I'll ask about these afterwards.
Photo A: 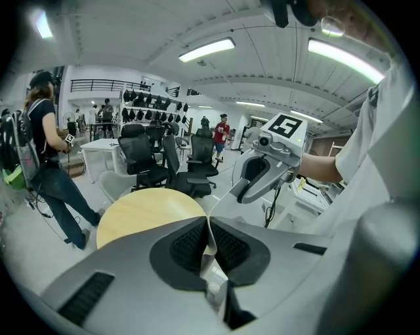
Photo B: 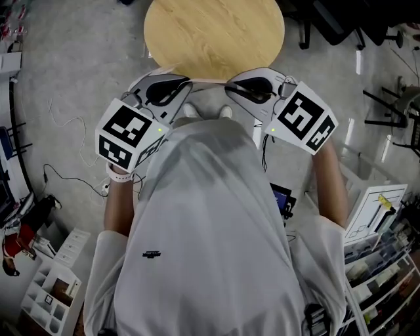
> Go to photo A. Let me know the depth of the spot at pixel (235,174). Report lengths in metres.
Estimated at 0.17 m.
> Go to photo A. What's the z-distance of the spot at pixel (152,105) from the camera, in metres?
That's 2.12 m.
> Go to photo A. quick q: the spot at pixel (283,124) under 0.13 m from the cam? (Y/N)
N
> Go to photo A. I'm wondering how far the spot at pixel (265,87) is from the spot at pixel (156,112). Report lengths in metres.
It's about 3.47 m.
